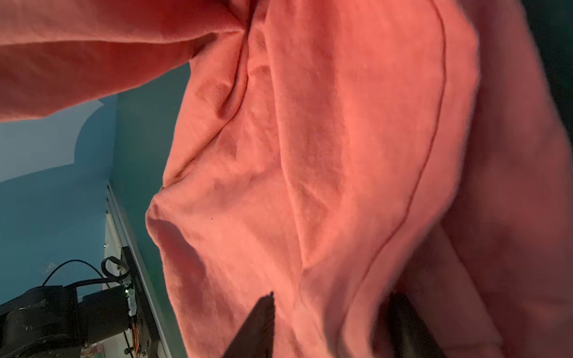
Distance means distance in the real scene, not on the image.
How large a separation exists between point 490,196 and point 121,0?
15.8cm

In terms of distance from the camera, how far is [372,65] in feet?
0.32

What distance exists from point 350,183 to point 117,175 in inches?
24.76

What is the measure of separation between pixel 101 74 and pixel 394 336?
0.581ft

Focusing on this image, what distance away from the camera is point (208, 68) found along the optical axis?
18.2cm

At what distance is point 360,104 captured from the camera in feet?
0.33

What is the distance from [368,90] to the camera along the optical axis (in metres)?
0.10

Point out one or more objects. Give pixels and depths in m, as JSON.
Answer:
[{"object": "pink cloth", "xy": [314, 128], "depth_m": 0.120}]

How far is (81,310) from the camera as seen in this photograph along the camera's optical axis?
463 millimetres

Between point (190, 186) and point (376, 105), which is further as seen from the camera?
point (190, 186)

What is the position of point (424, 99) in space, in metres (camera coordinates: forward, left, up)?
(0.084, -0.043, 0.023)

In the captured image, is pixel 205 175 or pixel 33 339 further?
pixel 33 339

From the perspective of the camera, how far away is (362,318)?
0.09 m

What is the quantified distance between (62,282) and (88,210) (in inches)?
6.97

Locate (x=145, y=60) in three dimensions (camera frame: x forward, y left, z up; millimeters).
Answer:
(173, 78, 64)

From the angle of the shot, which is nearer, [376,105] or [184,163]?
[376,105]

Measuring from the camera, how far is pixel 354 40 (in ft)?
0.33

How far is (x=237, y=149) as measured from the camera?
0.19m
